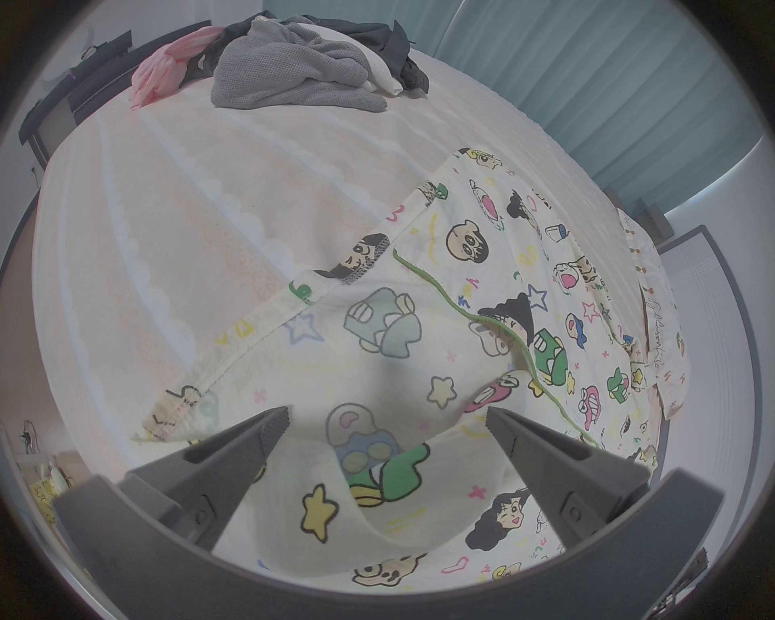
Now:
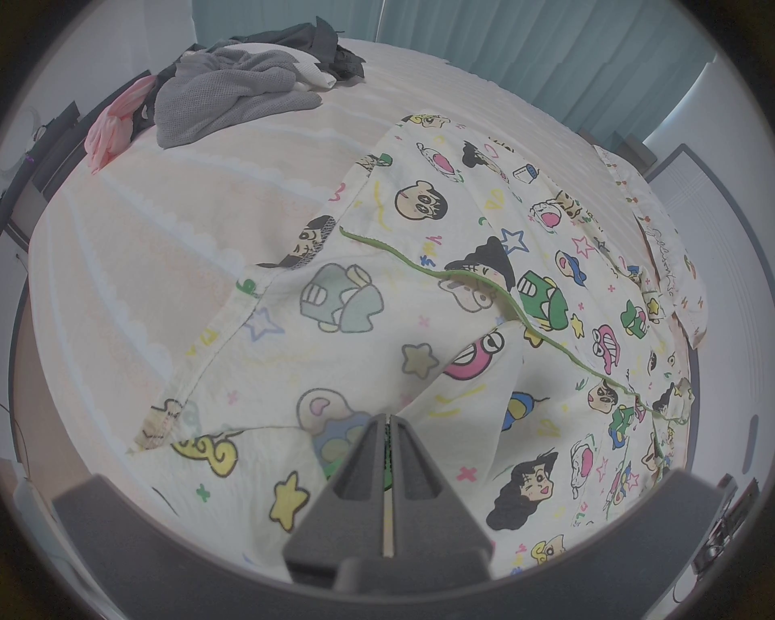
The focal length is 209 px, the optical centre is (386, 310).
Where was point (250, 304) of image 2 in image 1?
[297, 307]
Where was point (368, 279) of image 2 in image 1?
[412, 308]
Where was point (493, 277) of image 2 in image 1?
[518, 331]
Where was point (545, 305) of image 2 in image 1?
[550, 362]
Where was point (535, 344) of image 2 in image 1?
[537, 394]
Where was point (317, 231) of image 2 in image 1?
[372, 248]
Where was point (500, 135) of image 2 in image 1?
[540, 186]
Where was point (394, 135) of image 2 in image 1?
[452, 166]
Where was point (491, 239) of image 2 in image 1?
[521, 294]
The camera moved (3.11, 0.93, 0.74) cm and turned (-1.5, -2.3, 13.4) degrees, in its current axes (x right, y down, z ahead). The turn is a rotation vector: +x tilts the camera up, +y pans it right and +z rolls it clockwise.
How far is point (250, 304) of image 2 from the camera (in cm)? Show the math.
Match in image 1: (297, 307)
Lens distortion: too large to triangulate
Depth ≈ 10.5 cm
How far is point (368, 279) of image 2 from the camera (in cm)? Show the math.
Match in image 1: (412, 308)
Lens distortion: small
With the camera's turn undone = (412, 308) rotated by (1.5, 2.3, -13.4) degrees = (419, 296)
Disparity in x = 419 - 368 = 51 px
Pixels from centre = 419 - 386 = 33 px
Depth = (focal length · move right - pixels from centre · move ahead) / disparity = (209 · 3.11 - 33 · 0.74) / 51 = (649.99 - 24.42) / 51 = 625.57 / 51 = 12.3 cm
